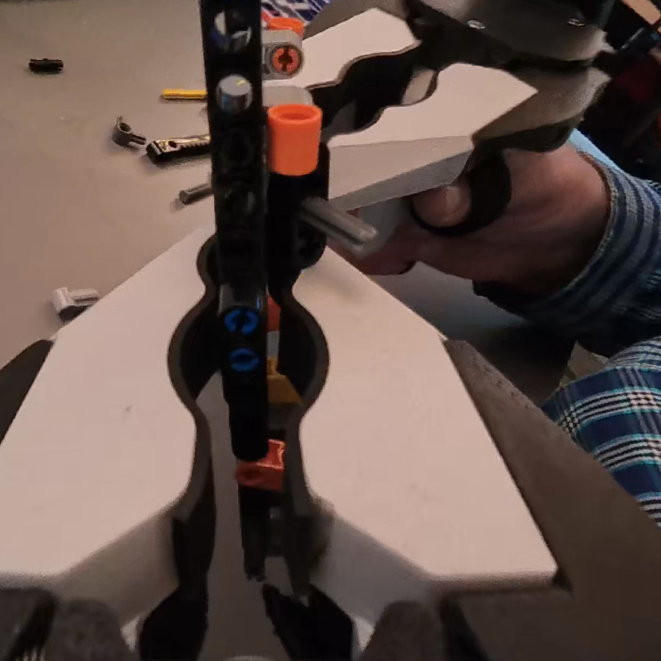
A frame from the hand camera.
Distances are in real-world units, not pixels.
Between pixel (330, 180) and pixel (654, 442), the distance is 15 cm.
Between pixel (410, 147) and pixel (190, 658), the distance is 16 cm.
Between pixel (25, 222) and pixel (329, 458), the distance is 20 cm.
